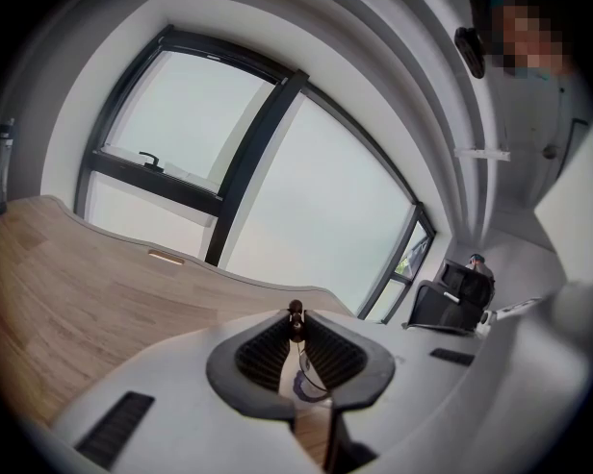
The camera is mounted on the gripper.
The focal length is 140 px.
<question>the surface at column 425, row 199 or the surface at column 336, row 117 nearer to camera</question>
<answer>the surface at column 336, row 117</answer>
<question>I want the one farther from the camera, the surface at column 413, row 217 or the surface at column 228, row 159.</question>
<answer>the surface at column 413, row 217</answer>
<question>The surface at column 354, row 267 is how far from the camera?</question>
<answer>4.2 ft</answer>
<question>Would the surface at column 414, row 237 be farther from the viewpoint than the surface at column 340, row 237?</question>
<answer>yes</answer>
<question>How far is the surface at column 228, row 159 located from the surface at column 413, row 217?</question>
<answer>5.9 ft</answer>
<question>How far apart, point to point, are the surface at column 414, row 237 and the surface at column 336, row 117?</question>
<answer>6.1 ft</answer>
